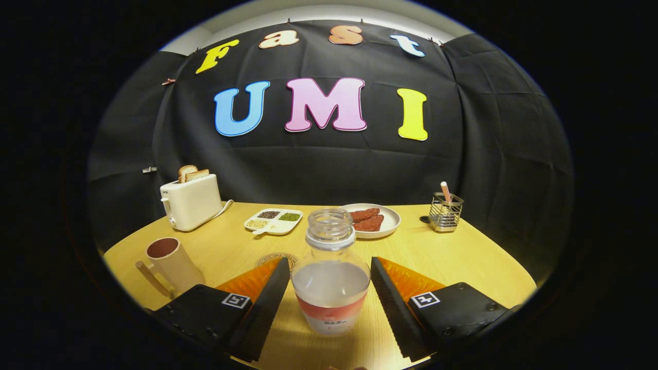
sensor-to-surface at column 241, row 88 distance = 563 mm
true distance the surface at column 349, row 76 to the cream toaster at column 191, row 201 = 810 mm
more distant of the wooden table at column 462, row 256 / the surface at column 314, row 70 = The surface at column 314, row 70
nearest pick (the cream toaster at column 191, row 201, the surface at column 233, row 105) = The cream toaster at column 191, row 201
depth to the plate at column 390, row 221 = 446 mm
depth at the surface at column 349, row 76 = 574 mm
